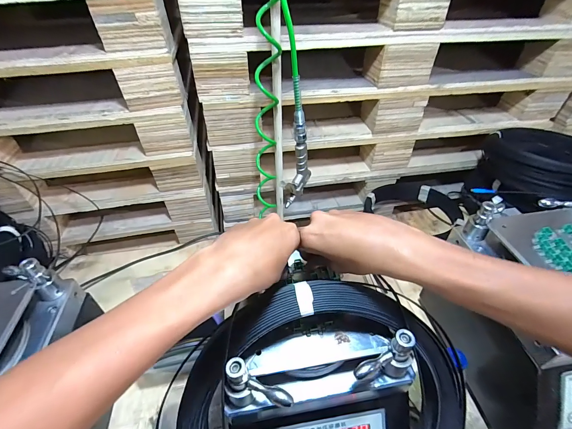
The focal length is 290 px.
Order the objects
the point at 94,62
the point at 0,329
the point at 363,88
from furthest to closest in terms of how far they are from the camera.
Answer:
the point at 363,88 > the point at 94,62 > the point at 0,329

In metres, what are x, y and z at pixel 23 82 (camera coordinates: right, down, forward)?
(-0.686, -0.346, 0.763)

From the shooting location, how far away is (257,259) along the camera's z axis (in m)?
0.253

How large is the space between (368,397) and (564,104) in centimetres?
102.1

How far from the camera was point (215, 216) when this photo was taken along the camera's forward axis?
40.81 inches

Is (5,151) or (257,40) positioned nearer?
(257,40)

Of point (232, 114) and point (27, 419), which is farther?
point (232, 114)

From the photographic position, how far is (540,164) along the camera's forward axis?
2.210 ft

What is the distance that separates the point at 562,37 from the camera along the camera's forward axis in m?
0.721

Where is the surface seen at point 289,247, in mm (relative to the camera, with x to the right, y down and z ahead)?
(3, 33, 299)

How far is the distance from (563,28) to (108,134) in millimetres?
1171

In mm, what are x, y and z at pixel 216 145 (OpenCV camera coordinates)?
(-177, -176, 747)

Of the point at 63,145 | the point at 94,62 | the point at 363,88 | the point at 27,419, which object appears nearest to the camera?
the point at 27,419

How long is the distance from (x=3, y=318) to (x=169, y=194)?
0.521m

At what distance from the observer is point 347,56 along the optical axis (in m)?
0.837

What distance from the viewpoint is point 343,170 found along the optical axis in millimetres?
873

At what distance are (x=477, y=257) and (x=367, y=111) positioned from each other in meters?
0.648

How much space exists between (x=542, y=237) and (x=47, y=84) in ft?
3.691

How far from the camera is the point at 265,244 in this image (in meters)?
0.271

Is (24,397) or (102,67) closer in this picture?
(24,397)

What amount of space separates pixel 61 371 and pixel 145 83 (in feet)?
2.055

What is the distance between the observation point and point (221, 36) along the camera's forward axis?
0.603m

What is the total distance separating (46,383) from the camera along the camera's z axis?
0.165 metres
